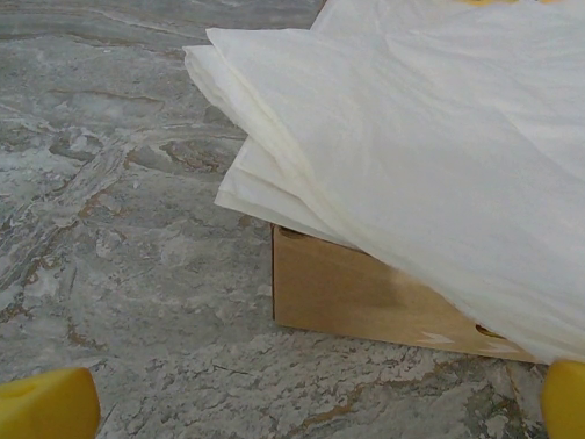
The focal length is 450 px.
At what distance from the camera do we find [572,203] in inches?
5.67

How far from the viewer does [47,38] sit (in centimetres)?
29.7

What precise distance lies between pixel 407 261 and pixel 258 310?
8.2 centimetres

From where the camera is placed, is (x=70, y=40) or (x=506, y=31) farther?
(x=70, y=40)

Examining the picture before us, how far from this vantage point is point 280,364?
16.0 centimetres

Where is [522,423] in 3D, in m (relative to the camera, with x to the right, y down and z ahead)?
(0.076, 0.067, 0.145)

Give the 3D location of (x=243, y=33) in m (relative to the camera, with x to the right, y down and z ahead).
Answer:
(-0.017, -0.064, 0.156)

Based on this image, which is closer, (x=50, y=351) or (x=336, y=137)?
(x=336, y=137)

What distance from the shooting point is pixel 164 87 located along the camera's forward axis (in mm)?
264

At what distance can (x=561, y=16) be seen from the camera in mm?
224

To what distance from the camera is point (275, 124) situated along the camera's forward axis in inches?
5.14

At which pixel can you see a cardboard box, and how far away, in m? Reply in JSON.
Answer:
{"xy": [361, 292], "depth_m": 0.140}

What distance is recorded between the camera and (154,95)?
25.9 centimetres

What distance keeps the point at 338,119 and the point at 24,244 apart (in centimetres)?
14.3

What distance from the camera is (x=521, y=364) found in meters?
0.158

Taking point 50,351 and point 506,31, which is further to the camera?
point 506,31

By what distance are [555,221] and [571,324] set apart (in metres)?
0.042

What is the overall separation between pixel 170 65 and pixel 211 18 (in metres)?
0.062
